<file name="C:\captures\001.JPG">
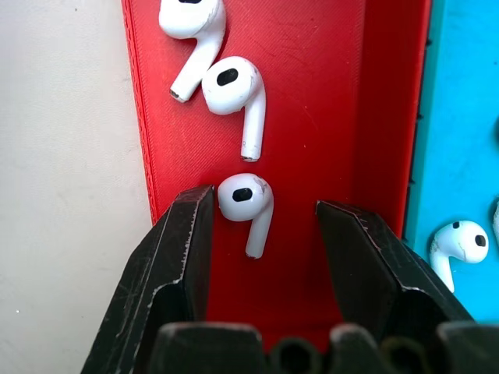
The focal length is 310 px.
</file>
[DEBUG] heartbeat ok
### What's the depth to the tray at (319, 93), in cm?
approx. 10.2 centimetres

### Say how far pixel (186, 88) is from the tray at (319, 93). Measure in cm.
approx. 4.4 centimetres

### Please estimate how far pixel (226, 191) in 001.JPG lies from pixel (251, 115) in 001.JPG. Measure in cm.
approx. 2.5 centimetres

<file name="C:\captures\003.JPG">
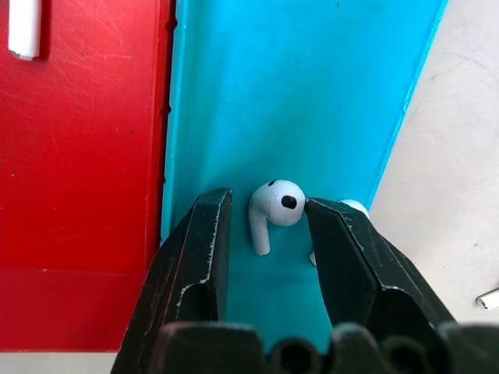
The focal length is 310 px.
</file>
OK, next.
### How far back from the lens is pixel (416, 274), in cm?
approx. 6.3 centimetres

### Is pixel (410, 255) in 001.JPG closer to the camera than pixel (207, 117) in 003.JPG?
yes

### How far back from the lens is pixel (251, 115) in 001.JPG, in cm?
approx. 9.6 centimetres

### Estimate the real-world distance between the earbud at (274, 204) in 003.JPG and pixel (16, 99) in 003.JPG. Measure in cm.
approx. 7.7 centimetres

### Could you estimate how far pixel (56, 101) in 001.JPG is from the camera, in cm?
approx. 10.0 centimetres

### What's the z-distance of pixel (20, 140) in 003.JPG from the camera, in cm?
approx. 8.6 centimetres

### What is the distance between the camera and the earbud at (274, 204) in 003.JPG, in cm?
approx. 8.7 centimetres

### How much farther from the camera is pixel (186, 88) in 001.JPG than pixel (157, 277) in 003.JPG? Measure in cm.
3.0 centimetres

